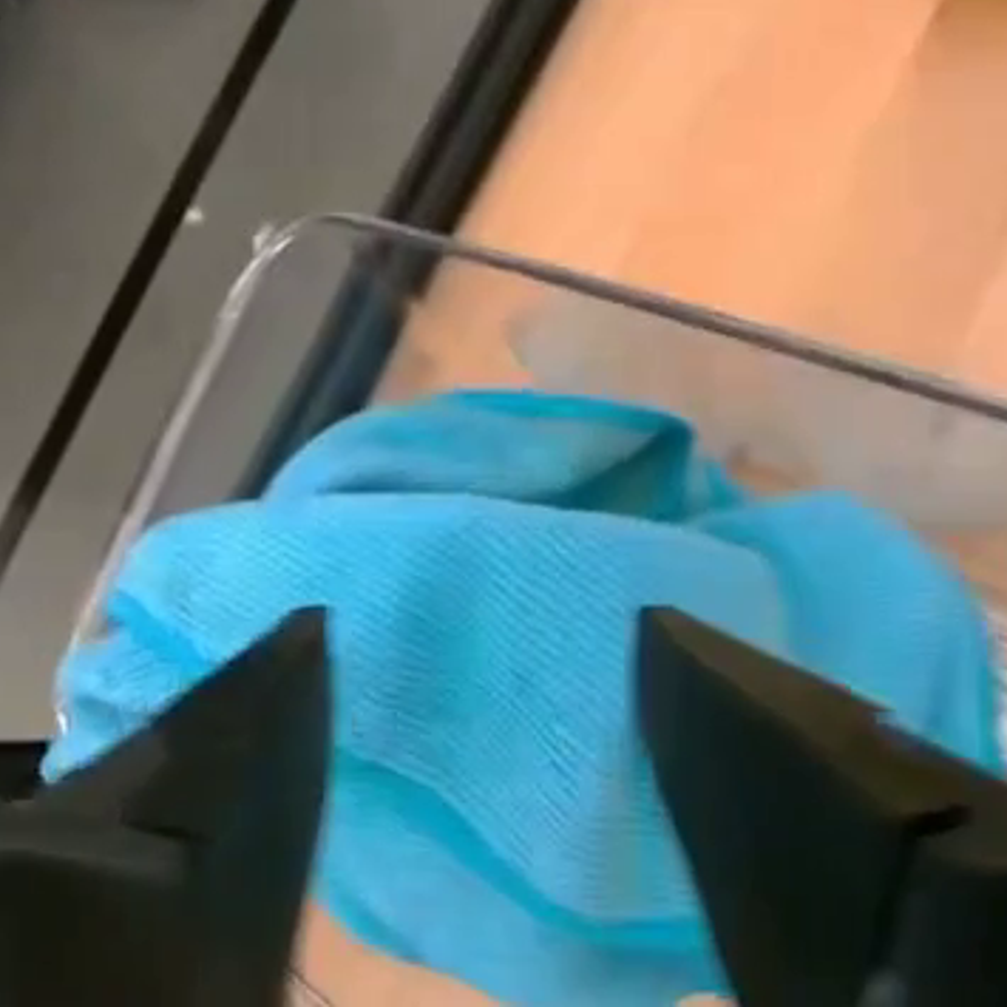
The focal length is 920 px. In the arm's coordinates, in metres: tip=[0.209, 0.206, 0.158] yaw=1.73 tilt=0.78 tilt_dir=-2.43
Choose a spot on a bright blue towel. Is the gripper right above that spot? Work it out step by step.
Bright blue towel: pixel (540, 625)
Going straight down, the gripper lands at: (549, 683)
Error right in the picture ≈ -0.001 m
Error up in the picture ≈ 0.007 m
Picture right, in the arm's axes = (cos(yaw), sin(yaw)) = (cos(1.73), sin(1.73)) = (-0.159, 0.987)
Picture up, in the arm's axes = (-sin(yaw), cos(yaw)) = (-0.987, -0.159)
Move = error right × picture right + error up × picture up = -0.001 × (-0.159, 0.987) + 0.007 × (-0.987, -0.159) = (-0.007, -0.002) m
Target = tip + move = (0.209, 0.206) + (-0.007, -0.002) = (0.202, 0.204) m
Length of the move = √((-0.007)² + (-0.002)²) = 0.007 m
Lined up (within 0.02 m)? 0.007 < 0.02, so yes
